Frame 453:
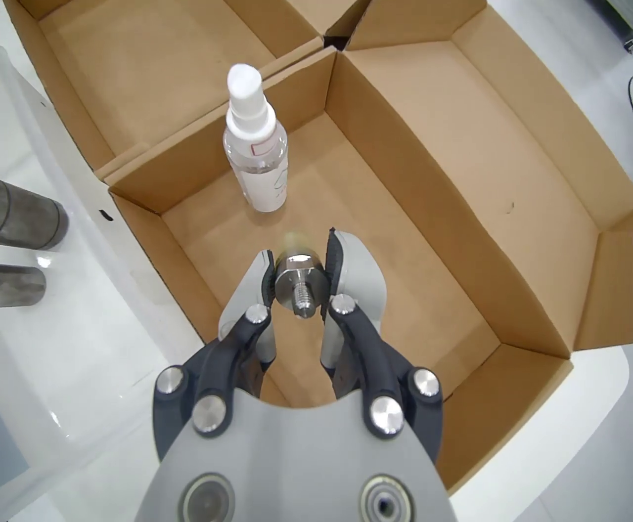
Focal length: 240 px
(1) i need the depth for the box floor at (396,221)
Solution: 0.24 meters.
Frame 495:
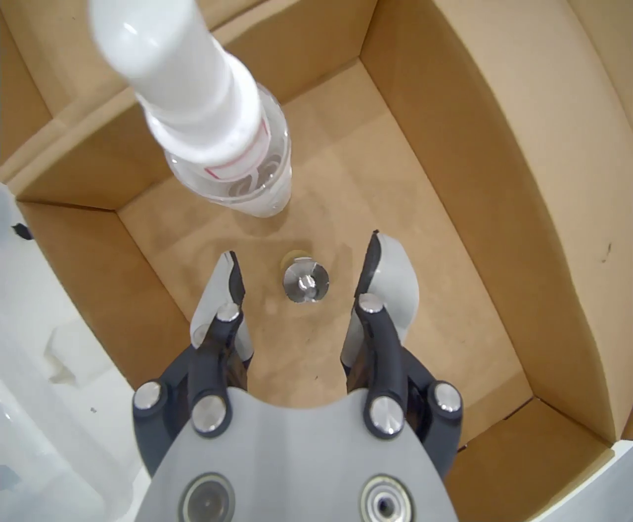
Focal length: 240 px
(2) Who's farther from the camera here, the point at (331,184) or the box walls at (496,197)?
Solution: The point at (331,184).
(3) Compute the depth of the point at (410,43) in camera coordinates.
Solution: 0.12 meters.
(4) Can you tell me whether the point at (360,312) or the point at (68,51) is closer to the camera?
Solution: The point at (360,312).
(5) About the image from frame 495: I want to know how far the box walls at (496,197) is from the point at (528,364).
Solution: 0.15 meters.
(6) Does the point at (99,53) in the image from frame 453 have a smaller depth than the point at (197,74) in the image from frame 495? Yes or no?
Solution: No.
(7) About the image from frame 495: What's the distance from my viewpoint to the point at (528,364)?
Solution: 0.17 meters.
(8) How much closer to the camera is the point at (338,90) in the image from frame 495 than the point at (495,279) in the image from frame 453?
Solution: 0.04 meters.
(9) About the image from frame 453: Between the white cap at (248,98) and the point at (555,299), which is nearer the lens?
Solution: The white cap at (248,98).
